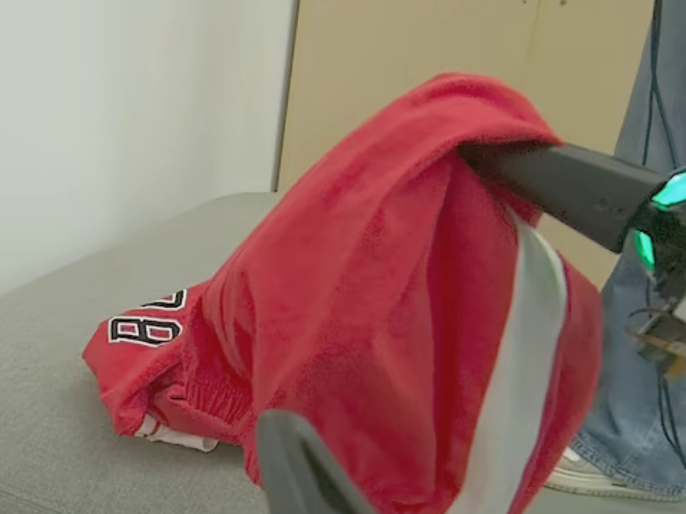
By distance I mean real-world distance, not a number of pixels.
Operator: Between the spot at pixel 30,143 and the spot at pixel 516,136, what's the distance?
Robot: Roughly 928 mm
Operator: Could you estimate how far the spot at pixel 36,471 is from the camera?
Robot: Roughly 453 mm
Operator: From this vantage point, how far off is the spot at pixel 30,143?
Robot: Roughly 1029 mm
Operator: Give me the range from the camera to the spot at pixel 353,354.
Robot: Roughly 254 mm
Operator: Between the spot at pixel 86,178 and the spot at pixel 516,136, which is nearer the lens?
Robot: The spot at pixel 516,136
